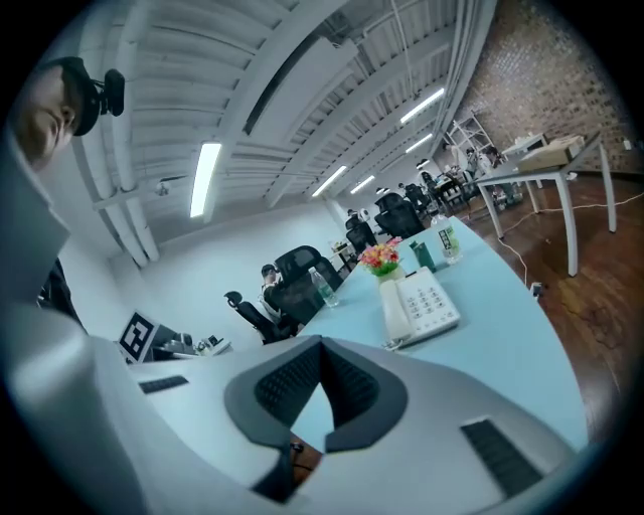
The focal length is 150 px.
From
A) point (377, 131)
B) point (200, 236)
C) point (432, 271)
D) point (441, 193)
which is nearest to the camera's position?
point (432, 271)

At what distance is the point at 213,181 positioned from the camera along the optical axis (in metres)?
1.783

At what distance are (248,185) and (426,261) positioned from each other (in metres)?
3.390

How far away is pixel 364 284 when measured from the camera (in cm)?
77.1

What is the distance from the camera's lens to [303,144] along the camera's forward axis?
8.491 feet

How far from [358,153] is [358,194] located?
60.06 inches

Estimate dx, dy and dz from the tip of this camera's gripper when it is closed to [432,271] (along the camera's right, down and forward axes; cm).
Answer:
(39.3, -0.2, 35.9)

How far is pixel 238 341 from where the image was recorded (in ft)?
7.007

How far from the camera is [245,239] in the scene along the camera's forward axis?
115.77 inches

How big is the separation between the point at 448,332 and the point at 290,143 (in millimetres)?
3238

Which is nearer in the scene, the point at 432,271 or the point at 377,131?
the point at 432,271

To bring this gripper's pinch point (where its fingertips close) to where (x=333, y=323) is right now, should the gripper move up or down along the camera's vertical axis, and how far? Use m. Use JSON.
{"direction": "down", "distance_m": 0.224}

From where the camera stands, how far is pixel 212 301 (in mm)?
2149

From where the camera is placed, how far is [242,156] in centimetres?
204.7

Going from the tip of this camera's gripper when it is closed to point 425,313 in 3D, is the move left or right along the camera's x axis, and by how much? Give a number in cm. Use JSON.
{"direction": "right", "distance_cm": 24.5}

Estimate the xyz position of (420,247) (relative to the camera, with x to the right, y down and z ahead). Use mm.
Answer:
(333, -29, 466)

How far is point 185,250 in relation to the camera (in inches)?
84.07

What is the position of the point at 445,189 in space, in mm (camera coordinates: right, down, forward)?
(3289, -1791, 3225)

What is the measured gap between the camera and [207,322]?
197.1cm

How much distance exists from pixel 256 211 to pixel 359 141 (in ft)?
10.584

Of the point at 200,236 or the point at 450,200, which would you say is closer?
the point at 200,236

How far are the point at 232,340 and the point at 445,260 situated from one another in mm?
2841

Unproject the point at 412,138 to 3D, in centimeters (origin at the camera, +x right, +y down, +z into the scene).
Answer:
(284.3, -374.7, 368.5)

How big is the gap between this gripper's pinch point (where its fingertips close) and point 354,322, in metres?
0.463

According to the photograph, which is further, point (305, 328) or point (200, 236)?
point (200, 236)

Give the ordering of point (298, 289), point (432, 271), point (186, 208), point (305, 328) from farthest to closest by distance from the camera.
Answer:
point (186, 208)
point (298, 289)
point (305, 328)
point (432, 271)

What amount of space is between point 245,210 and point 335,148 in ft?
8.799
